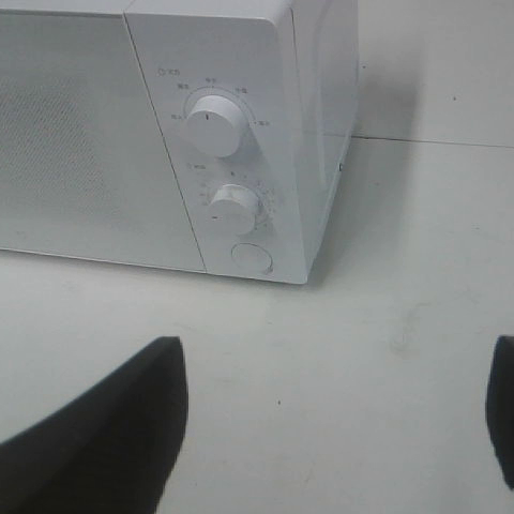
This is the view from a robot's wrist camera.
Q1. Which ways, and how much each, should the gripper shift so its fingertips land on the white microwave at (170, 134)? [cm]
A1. 10.8 to the left, 0.6 up, 27.5 forward

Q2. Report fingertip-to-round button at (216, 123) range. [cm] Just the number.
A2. 25.1

